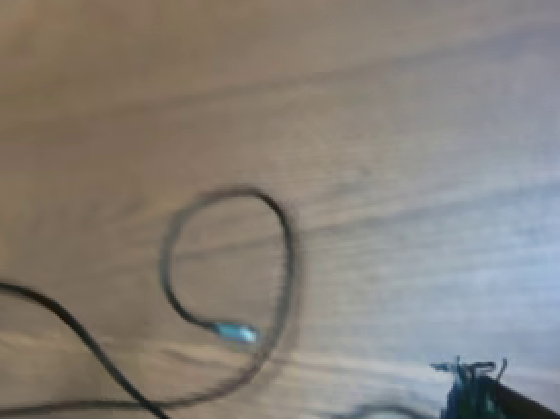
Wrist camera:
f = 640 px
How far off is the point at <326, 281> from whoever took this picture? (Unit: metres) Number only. 0.476
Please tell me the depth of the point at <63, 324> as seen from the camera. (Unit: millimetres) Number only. 555
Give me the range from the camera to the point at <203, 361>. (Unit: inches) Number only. 19.7
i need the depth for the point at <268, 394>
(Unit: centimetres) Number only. 47.7
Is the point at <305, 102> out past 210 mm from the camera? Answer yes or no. Yes.
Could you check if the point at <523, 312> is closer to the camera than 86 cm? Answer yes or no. Yes.
